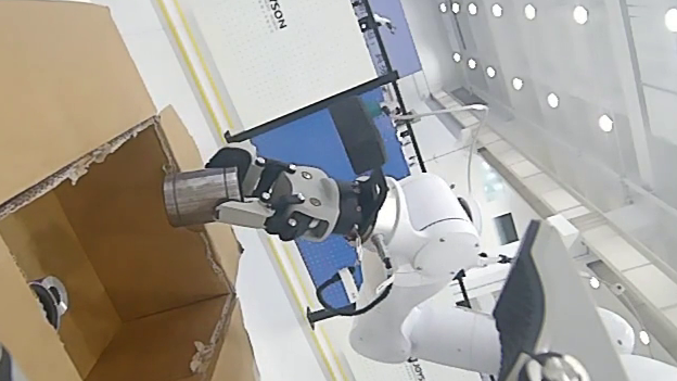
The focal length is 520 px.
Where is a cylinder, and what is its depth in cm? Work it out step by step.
Location: (194, 197)
Opposite edges: (164, 201), (240, 193)
Apparent span = √((240 − 164)² + (201 − 193)²) = 76 px
Real span ≈ 7.3 cm
Depth = focal length × real span ÷ apparent span = 520 × 7.3 ÷ 76 = 49.9 cm
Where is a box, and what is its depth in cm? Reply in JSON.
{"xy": [40, 104], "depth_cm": 35.3}
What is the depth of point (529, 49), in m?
7.235
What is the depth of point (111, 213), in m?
0.607
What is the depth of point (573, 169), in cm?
713.9
